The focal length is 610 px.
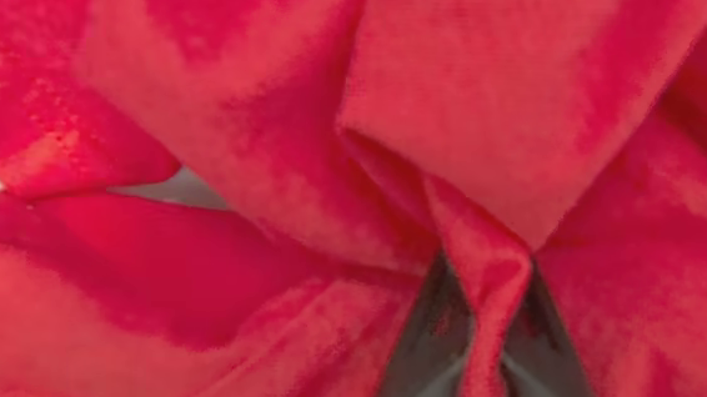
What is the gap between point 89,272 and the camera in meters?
0.113

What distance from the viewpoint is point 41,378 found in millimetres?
103

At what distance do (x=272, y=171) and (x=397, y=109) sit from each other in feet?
0.085

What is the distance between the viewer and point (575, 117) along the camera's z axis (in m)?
0.077

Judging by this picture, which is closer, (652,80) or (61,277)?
(652,80)

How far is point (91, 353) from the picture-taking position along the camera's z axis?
0.102 metres

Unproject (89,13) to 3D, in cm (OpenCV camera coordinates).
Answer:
(-3.9, -2.8, 10.2)

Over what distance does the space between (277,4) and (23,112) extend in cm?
5.4

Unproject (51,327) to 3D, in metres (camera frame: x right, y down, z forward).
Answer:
(-0.047, 0.021, 0.104)

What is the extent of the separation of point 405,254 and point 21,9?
0.072 meters

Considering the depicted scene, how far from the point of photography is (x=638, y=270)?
0.291ft

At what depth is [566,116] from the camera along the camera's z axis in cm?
7.7

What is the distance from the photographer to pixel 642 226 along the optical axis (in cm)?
9.0

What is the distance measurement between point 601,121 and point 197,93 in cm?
5.8

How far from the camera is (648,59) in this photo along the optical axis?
0.075 meters

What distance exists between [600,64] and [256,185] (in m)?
0.055

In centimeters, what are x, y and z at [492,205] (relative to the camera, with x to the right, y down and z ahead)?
(2.0, 0.1, 8.4)

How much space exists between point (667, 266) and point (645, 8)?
3.9 cm

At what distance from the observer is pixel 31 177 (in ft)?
0.407
